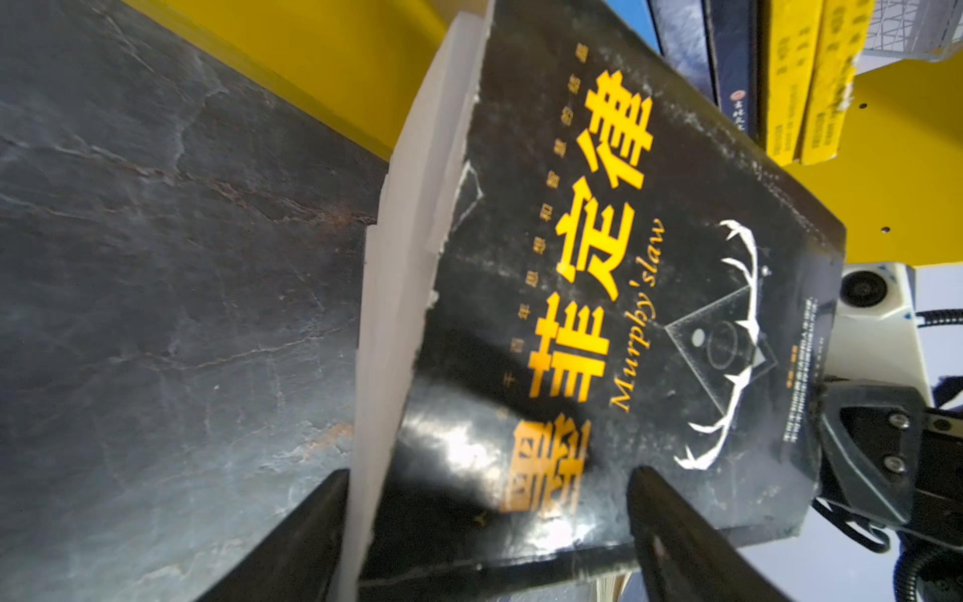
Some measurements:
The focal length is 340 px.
**Question:** What move in the plane perpendicular to the gripper's axis makes the tool tip face the black book at (603, 266) head-on? Reply in plain English.
**Answer:** Roughly 3.3 centimeters to the right and 5.3 centimeters up.

**Question:** The yellow cartoon book at (834, 65): how do the jaws need to move on all three axes to get there? Reply in plain English.
**Answer:** Shift 11.9 centimeters to the right, 10.2 centimeters up and 7.2 centimeters forward.

**Question:** Camera distance of the black book at (603, 266)? Reply in plain English.
**Answer:** Looks like 9.3 centimeters.

